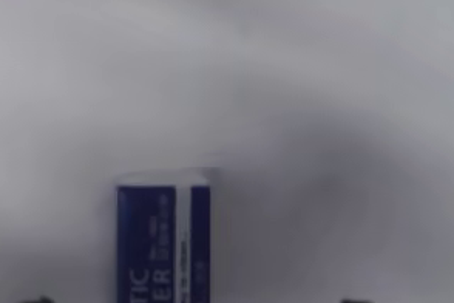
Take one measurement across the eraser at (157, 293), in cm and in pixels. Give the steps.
Real size: about 1.9 cm
Edges: (116, 293), (209, 294)
Size in pixels = sqrt((209 - 116)^2 + (294 - 293)^2) = 93 px
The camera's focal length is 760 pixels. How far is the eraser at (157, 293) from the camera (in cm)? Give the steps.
Distance from the camera = focal length * real size / size in pixels = 760 * 1.9 / 93 = 15.5 cm
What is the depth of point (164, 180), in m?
0.157
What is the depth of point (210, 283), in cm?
15.6
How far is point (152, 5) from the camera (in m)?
0.159
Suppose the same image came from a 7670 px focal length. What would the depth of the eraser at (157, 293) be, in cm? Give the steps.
Distance from the camera = focal length * real size / size in pixels = 7670 * 1.9 / 93 = 156.7 cm
